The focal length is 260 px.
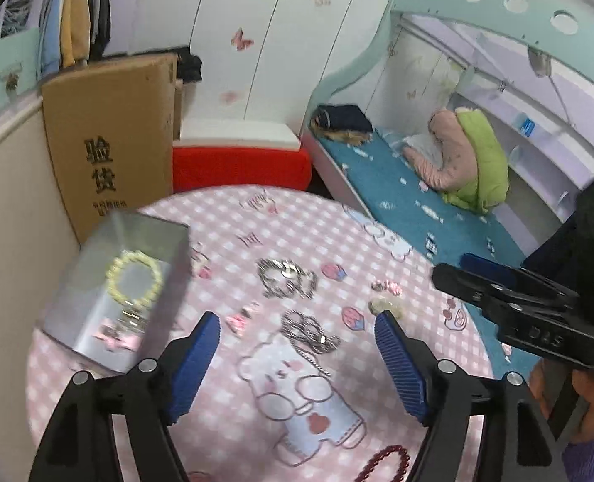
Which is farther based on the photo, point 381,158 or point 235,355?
point 381,158

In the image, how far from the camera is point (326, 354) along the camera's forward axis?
0.236 metres

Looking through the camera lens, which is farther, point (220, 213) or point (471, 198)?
point (471, 198)

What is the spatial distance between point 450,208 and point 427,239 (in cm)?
48.1

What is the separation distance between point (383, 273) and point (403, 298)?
4.5 centimetres

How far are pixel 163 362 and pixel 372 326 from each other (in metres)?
0.246

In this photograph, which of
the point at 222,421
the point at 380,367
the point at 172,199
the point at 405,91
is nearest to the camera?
the point at 222,421

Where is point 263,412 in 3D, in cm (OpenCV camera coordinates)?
(-2.9, 14.5, 18.2)

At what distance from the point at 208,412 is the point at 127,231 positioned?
7.70 inches

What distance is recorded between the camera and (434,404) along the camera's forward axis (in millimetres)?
57

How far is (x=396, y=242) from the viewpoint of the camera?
39.2cm

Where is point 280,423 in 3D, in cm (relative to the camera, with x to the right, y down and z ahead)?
(-1.5, 15.5, 17.8)

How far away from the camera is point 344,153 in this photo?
1.292 meters

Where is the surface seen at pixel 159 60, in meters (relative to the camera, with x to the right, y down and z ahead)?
(-0.414, -0.548, 0.549)

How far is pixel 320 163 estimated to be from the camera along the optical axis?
137.5 centimetres

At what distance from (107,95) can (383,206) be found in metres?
1.092

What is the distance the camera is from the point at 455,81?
1466 millimetres

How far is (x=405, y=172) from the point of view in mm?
1374

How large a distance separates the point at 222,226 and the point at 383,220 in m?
0.765

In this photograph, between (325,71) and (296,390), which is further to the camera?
(325,71)

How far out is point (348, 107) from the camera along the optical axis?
138.5 cm

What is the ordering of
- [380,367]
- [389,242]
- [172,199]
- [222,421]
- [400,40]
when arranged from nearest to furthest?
[222,421] < [380,367] < [172,199] < [389,242] < [400,40]

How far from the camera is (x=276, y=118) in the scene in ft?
4.872
